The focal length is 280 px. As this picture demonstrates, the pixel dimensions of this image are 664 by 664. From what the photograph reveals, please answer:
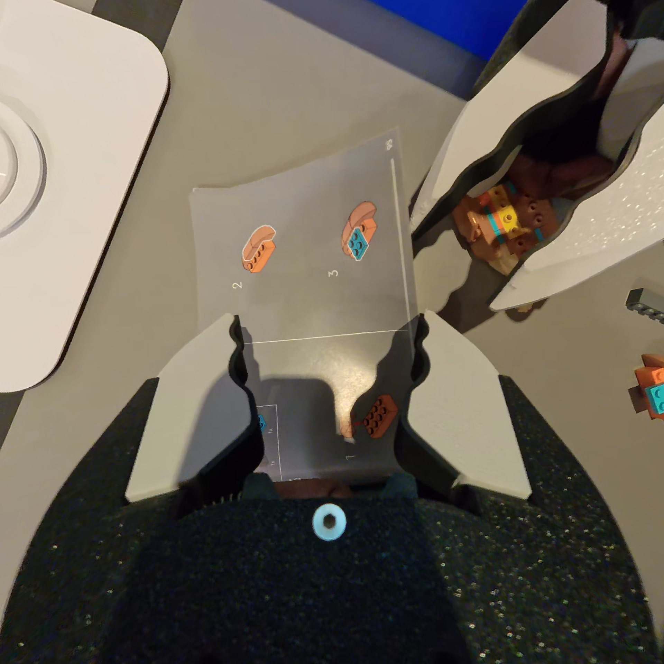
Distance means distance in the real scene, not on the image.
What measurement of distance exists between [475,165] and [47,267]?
0.751 ft

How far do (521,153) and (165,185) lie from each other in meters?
0.203

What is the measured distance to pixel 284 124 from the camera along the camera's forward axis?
0.575 feet

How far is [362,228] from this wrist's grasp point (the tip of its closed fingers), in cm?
5.6

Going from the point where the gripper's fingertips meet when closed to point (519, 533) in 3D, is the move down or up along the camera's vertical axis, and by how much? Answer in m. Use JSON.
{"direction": "down", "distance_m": 0.047}

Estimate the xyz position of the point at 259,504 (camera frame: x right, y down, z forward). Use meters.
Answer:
(-0.014, 0.032, 0.052)

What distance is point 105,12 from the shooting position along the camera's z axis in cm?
17.1

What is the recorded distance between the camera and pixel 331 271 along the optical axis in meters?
0.162

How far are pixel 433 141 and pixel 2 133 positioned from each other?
9.89 inches

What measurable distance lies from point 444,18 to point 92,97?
217 millimetres

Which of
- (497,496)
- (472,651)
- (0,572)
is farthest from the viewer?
(0,572)

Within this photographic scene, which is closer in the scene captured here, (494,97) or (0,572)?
(494,97)

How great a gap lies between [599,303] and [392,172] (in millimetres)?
158

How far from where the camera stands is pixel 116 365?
0.541ft

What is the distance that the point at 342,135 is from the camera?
0.581 feet

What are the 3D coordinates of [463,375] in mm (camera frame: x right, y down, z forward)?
(41, 14, 87)

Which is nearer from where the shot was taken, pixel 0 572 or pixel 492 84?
pixel 492 84

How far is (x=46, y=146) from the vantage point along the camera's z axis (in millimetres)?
163

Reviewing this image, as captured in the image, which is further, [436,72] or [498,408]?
[436,72]

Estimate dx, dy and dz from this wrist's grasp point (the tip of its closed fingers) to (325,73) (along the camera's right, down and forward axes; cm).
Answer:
(-0.3, -15.5, 3.3)

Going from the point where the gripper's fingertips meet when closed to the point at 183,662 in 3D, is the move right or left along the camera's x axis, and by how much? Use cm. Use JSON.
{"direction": "left", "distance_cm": 1.8}

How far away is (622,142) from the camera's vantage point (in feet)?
0.385

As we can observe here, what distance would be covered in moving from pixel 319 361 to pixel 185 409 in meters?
0.086

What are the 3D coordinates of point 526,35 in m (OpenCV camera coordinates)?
(0.071, -0.108, 0.102)

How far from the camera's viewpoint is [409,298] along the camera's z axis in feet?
0.501

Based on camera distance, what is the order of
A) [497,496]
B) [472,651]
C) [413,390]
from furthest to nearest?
1. [413,390]
2. [497,496]
3. [472,651]

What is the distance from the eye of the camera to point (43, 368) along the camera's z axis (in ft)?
0.522
